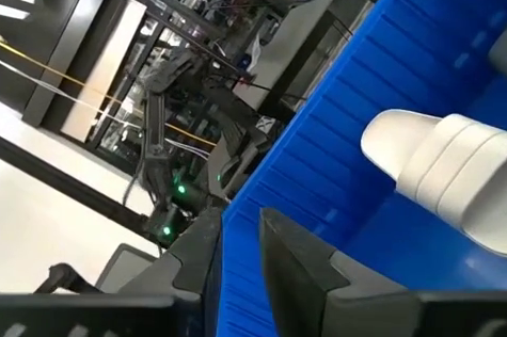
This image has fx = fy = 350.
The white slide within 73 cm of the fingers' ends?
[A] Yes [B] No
A
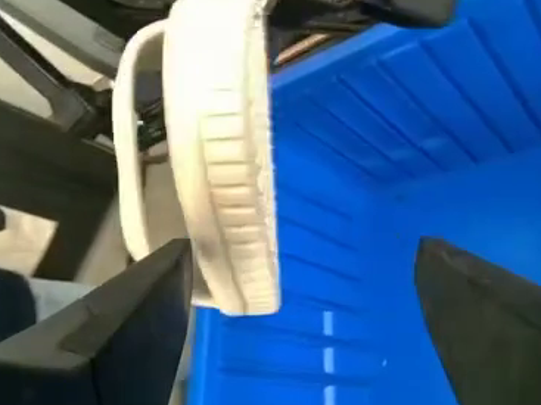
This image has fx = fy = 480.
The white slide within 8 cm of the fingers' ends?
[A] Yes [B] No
A
